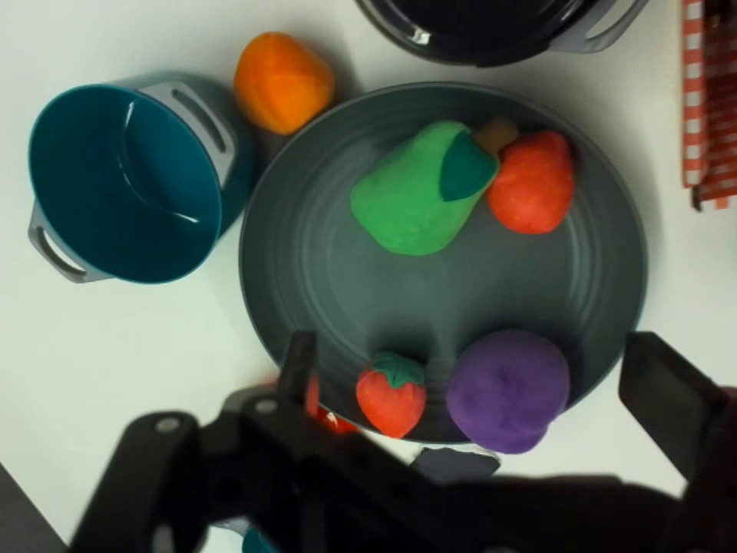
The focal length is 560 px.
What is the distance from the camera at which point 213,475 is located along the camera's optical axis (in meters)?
0.111

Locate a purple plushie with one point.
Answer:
(509, 390)

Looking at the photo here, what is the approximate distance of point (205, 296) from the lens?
435 mm

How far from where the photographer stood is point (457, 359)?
16.14 inches

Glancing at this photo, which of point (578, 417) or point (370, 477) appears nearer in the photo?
point (370, 477)

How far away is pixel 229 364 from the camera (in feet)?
1.521

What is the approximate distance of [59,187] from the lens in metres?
0.335

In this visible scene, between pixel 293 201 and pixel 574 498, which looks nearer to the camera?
pixel 574 498

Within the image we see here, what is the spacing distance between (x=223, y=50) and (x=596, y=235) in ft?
0.836

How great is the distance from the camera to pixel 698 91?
8.67 inches

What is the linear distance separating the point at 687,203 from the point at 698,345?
103mm

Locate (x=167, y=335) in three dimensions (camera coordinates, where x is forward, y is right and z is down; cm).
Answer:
(46.1, -16.6, 4.8)

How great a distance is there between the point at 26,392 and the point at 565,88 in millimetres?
523

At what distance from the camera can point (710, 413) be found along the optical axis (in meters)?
0.122

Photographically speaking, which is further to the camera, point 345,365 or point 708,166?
point 345,365

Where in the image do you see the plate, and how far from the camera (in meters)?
(433, 288), 0.391 meters

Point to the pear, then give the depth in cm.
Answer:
(418, 200), 29.5 cm

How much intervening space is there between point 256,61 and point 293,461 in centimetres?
26.4

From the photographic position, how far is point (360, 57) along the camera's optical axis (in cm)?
33.6

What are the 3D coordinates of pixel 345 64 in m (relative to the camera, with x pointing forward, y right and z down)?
(0.339, -0.014, -0.127)
